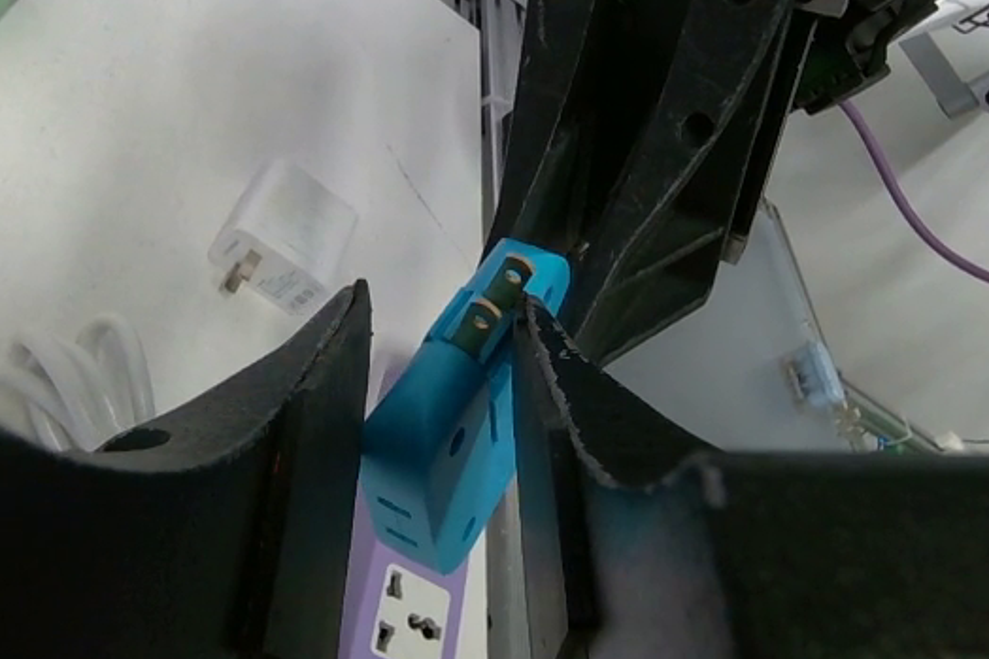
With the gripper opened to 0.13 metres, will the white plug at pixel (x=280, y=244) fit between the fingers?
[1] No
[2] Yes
2

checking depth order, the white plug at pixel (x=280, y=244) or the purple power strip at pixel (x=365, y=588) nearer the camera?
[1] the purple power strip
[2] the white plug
1

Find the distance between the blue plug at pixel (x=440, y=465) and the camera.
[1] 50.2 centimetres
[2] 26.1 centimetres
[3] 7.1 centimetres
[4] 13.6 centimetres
4

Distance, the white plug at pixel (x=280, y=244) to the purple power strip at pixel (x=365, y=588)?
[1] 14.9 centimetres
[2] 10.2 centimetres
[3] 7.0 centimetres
1

